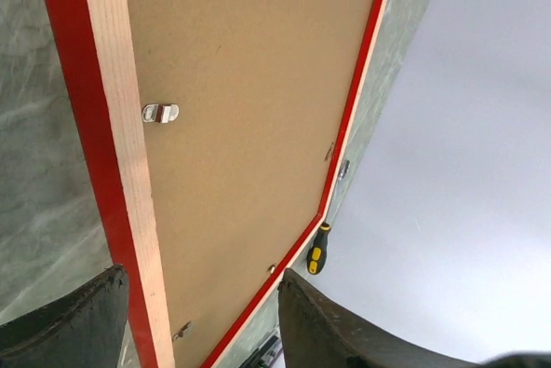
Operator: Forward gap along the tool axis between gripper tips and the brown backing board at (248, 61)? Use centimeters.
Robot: Approx. 12.8 cm
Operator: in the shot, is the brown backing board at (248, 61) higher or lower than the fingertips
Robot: Higher
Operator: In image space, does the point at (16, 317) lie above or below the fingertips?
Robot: Below
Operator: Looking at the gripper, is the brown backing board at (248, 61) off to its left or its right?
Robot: Right
